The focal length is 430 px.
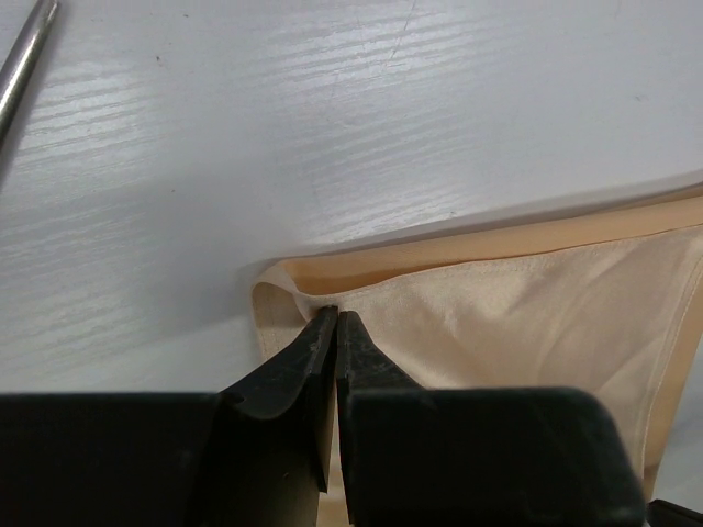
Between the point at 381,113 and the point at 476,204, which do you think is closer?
the point at 381,113

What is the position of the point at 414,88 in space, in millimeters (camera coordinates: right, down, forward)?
(21, -62, 147)

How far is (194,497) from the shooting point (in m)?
0.030

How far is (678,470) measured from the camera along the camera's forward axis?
1.098 feet

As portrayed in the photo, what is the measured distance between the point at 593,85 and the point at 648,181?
0.062 metres

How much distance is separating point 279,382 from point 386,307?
9.6 centimetres

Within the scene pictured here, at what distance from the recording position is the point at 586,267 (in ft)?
0.678

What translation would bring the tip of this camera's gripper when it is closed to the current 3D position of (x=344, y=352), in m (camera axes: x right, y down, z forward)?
(0.003, 0.003, -0.050)

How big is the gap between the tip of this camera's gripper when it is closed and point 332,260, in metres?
0.022

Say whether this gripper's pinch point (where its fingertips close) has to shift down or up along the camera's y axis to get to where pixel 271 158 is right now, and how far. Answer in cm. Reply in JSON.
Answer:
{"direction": "up", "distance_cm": 5.3}

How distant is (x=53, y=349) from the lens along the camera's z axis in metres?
0.142

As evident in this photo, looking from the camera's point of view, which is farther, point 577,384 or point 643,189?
point 577,384

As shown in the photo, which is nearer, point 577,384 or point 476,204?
point 476,204

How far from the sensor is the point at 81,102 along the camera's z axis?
11.8 centimetres

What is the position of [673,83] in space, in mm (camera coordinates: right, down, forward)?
(138, -80, 184)

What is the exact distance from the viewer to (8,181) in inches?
4.71

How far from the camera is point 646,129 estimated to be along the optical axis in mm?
188

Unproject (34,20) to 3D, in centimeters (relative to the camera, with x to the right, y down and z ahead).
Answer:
(-8.1, -6.3, 10.8)

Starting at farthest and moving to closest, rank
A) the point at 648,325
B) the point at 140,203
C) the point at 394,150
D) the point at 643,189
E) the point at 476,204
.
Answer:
the point at 648,325, the point at 643,189, the point at 476,204, the point at 394,150, the point at 140,203

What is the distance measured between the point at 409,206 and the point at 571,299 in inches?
4.21

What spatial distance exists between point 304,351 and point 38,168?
9.4 cm

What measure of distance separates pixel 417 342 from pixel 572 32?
0.443 feet

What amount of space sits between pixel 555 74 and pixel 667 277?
0.139 m

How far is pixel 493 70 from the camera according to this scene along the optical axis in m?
0.154

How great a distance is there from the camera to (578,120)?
6.87 inches

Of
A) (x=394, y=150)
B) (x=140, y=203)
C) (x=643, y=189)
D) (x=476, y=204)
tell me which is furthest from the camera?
(x=643, y=189)

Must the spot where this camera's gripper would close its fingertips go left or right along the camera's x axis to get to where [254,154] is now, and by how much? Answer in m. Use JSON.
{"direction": "left", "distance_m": 0.027}
